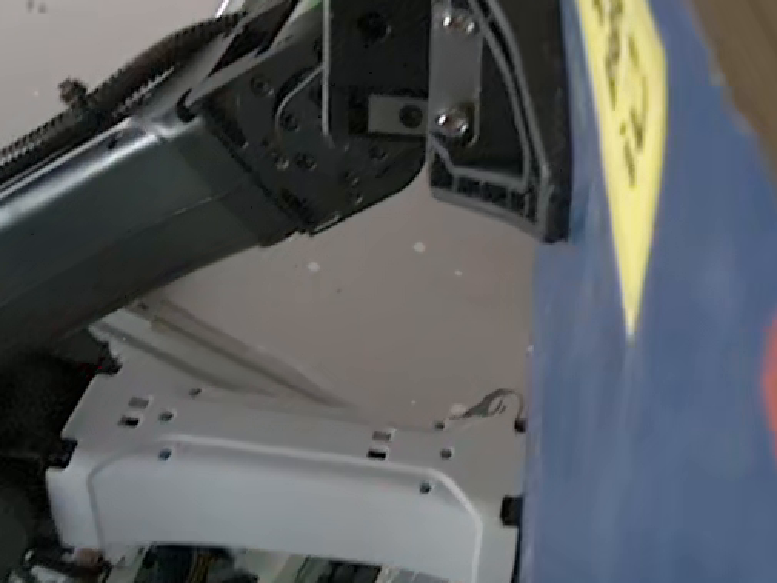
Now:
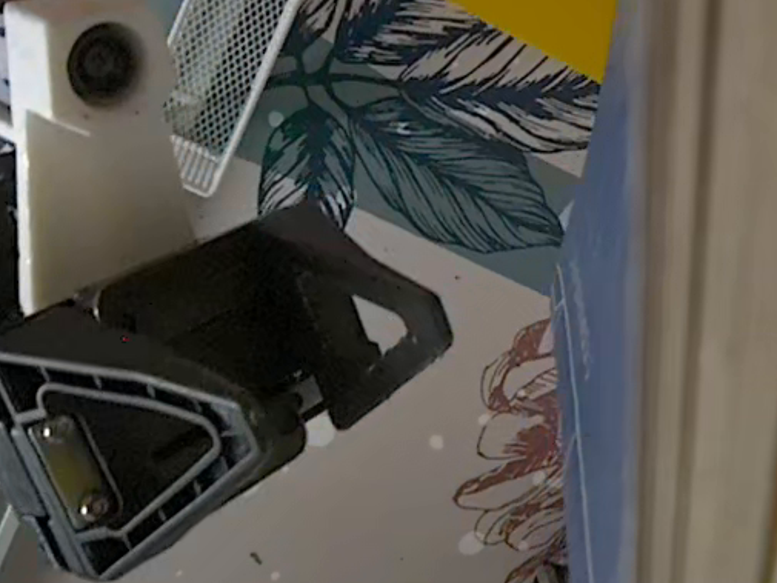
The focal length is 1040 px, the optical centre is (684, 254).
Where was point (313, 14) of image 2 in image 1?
out of view
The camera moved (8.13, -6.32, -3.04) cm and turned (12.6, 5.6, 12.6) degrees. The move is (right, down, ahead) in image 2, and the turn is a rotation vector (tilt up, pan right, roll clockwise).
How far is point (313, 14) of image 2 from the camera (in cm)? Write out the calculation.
In image 1: out of view, so can't triangulate
Estimated depth: about 66.6 cm
